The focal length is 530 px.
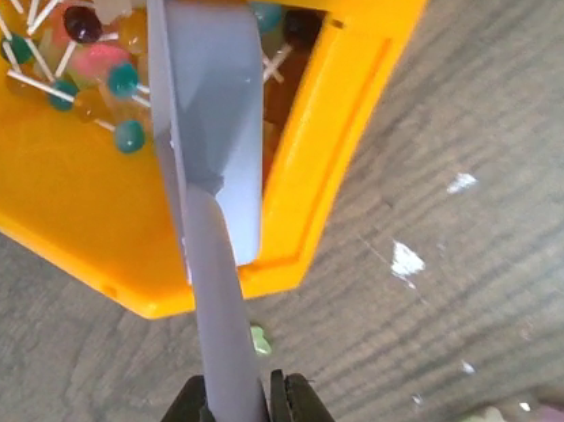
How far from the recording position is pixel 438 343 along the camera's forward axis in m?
0.24

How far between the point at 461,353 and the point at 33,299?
266 mm

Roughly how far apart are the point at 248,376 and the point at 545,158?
0.486 feet

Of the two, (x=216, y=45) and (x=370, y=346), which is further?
(x=370, y=346)

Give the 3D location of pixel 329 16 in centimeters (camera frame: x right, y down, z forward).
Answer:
(1.2, -4.9, 13.6)

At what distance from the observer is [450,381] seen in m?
0.25

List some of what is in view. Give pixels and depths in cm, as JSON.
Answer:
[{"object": "orange bin", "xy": [37, 223], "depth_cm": 18.7}, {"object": "candies", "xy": [84, 60], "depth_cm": 21.6}, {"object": "grey scoop", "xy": [214, 107], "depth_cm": 12.2}]

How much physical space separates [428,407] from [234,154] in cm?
19.0

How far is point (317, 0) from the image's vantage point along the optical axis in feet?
0.43

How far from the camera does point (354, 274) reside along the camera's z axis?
238mm

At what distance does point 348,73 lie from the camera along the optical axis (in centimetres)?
14.8

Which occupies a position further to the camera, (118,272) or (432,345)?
(432,345)

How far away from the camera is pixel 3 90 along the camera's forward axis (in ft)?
0.75

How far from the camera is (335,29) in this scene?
0.453ft

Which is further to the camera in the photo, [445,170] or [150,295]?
[445,170]

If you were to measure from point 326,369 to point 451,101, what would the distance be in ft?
0.49

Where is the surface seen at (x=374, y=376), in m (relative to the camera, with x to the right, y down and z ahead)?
(0.045, 0.082, 0.264)

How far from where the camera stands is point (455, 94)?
18.7cm
